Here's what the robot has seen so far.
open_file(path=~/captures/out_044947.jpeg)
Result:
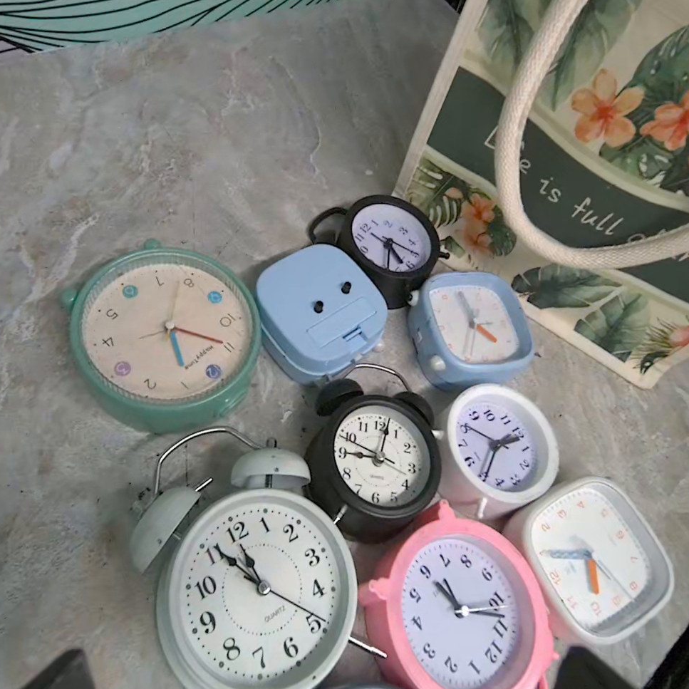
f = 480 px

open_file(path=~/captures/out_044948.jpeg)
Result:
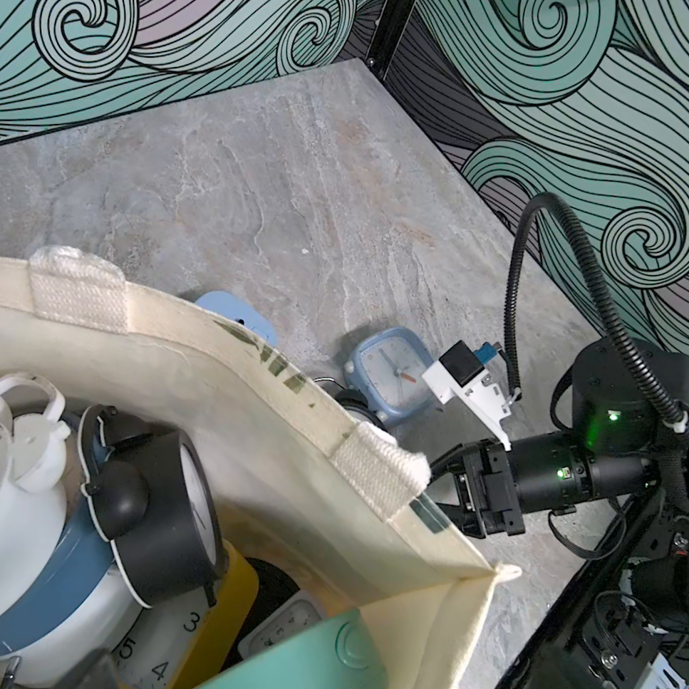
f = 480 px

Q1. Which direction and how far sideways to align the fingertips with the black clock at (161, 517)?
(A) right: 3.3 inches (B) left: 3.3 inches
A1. B

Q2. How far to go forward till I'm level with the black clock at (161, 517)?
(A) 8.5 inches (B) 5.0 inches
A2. B

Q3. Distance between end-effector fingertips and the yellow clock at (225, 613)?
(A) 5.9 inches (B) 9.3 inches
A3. B

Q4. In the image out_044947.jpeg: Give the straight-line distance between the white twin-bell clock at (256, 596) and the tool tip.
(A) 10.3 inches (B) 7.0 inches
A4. B

